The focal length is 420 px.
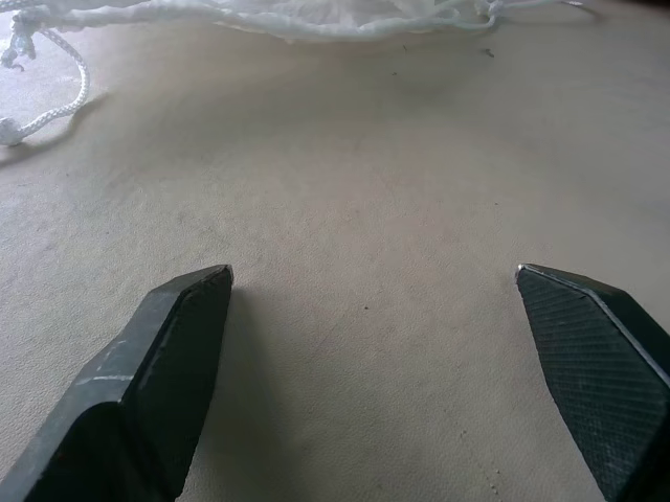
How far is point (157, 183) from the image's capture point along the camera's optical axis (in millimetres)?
121

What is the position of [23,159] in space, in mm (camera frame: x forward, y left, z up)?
(125, 95, 28)

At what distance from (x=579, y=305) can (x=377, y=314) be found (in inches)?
1.68

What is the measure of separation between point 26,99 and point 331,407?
14.7 cm

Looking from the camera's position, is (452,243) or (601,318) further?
(452,243)

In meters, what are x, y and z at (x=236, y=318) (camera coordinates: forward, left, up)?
(0.097, 0.023, -0.016)

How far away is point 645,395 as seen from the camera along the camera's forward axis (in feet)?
0.199

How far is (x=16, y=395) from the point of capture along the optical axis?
8.1 cm

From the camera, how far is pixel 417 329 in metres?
0.098

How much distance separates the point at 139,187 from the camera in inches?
4.71

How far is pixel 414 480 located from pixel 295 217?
0.237 ft

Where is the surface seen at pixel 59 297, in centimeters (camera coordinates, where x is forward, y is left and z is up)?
(9.7, 6.5, -1.1)

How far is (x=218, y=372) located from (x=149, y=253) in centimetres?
3.8

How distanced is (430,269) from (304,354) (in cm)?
4.0

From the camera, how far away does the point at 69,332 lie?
0.298 ft

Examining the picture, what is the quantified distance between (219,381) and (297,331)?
0.020m

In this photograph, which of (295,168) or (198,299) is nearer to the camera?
(198,299)

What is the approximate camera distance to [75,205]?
115 mm

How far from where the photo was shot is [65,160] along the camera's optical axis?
0.126 metres

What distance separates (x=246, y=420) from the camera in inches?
3.25
